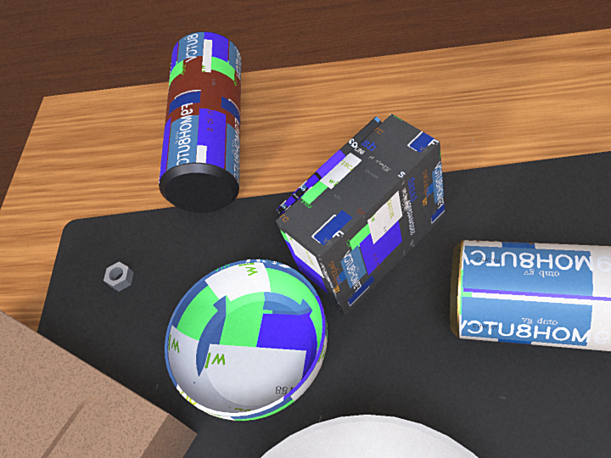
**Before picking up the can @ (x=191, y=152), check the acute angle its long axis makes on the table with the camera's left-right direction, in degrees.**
87 degrees

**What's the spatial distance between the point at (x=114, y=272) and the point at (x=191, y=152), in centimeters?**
10.0 cm

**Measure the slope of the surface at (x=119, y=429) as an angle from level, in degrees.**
0 degrees

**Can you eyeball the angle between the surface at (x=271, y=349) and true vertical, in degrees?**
90 degrees

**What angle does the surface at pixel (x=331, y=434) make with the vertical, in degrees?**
15 degrees

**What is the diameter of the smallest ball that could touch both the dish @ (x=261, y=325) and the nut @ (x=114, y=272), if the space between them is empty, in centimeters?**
6.4 cm

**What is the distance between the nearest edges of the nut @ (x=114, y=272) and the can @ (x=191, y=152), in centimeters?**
5.1 cm

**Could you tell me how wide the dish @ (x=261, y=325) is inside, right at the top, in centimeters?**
9.0 cm

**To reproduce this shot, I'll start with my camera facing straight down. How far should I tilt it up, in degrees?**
35 degrees

